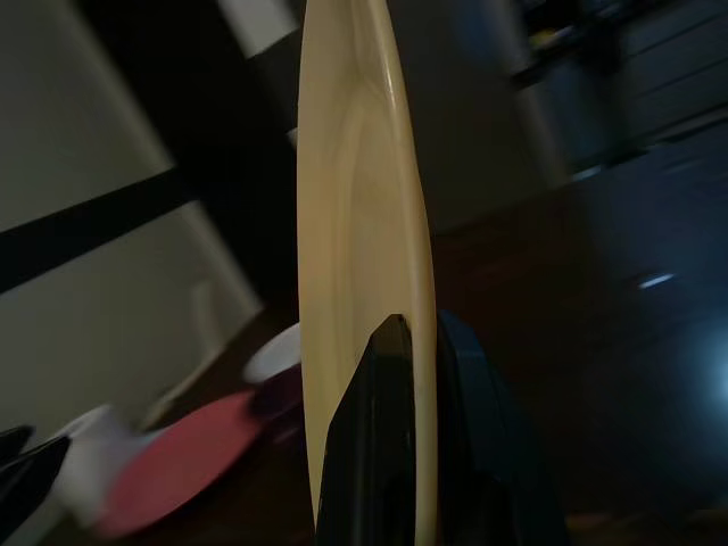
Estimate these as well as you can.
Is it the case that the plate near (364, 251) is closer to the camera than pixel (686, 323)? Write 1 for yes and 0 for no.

1

